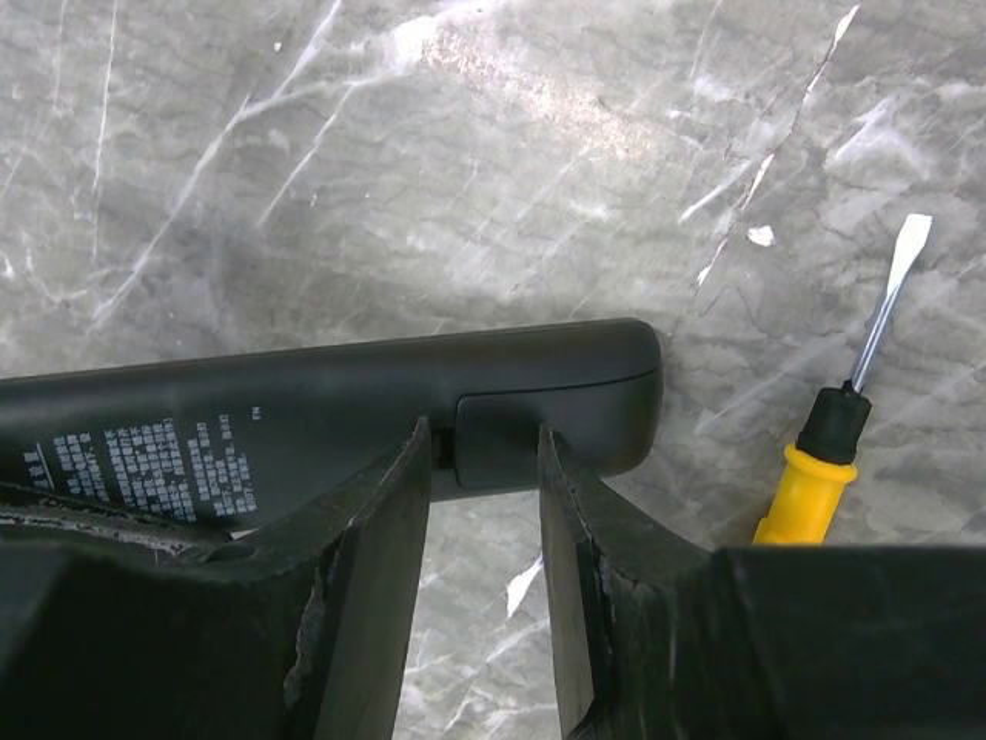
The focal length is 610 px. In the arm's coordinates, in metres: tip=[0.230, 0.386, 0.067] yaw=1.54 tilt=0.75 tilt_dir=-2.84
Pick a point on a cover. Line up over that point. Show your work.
Cover: pixel (503, 432)
Going straight down, the gripper lands at: (484, 440)
Offset right in the picture ~ 0.004 m
Offset up in the picture ~ 0.001 m
Picture right, in the arm's axes = (cos(yaw), sin(yaw)) = (cos(1.54), sin(1.54)) = (0.031, 1.000)
Picture up, in the arm's axes = (-sin(yaw), cos(yaw)) = (-1.000, 0.031)
Move = offset right * picture right + offset up * picture up = 0.004 * (0.031, 1.000) + 0.001 * (-1.000, 0.031) = (-0.001, 0.004) m
Target = tip + move = (0.230, 0.386) + (-0.001, 0.004) = (0.229, 0.390) m
Length of the move = sqrt((-0.001)**2 + 0.004**2) = 0.004 m
Lined up already (within 0.02 m)? 0.004 < 0.02, so yes
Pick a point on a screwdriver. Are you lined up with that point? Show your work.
Screwdriver: pixel (831, 447)
Going straight down, the gripper lands at: (484, 440)
Offset right in the picture ~ 0.085 m
Offset up in the picture ~ -0.006 m
Picture right, in the arm's axes = (cos(yaw), sin(yaw)) = (cos(1.54), sin(1.54)) = (0.031, 1.000)
Picture up, in the arm's axes = (-sin(yaw), cos(yaw)) = (-1.000, 0.031)
Move = offset right * picture right + offset up * picture up = 0.085 * (0.031, 1.000) + (-0.006) * (-1.000, 0.031) = (0.009, 0.085) m
Target = tip + move = (0.230, 0.386) + (0.009, 0.085) = (0.239, 0.471) m
Length of the move = sqrt(0.009**2 + 0.085**2) = 0.085 m
Lined up (within 0.02 m)? 0.085 >= 0.02, so no
